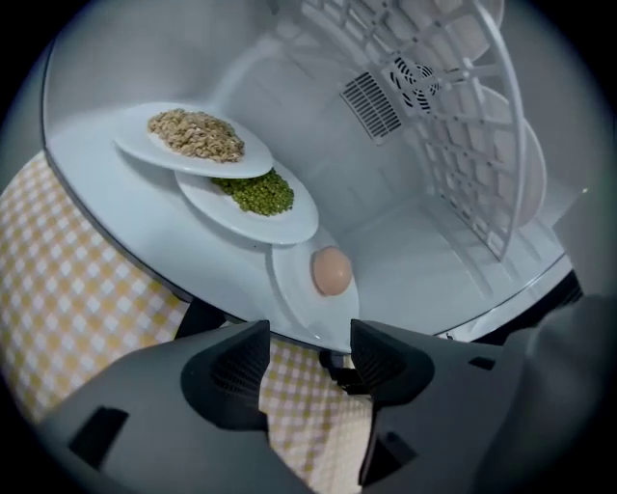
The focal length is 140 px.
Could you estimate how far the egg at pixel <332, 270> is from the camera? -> about 14.8 centimetres
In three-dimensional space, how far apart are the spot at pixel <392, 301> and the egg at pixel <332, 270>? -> about 9.7 centimetres
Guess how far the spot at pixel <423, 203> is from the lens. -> about 20.4 centimetres
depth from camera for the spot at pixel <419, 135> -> about 14.9 centimetres
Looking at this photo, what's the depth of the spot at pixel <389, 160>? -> about 18.9 centimetres
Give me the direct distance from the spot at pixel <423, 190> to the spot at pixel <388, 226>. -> about 9.1 centimetres
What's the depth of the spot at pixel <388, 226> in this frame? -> about 23.4 centimetres
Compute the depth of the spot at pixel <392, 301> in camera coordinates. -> about 16.7 centimetres
